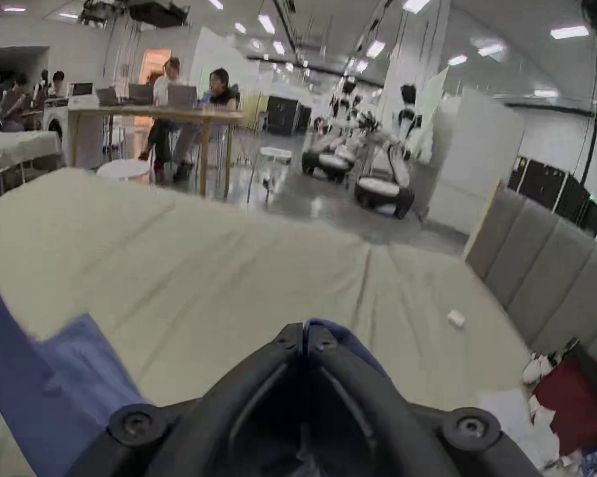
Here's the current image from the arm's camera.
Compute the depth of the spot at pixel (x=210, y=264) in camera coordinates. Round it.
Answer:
around 0.5 meters
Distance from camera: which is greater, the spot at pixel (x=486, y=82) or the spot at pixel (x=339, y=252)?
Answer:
the spot at pixel (x=486, y=82)
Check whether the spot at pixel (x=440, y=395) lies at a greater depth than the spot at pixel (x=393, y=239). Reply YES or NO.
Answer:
NO
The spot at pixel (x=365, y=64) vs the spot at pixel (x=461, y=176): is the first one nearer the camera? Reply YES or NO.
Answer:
NO
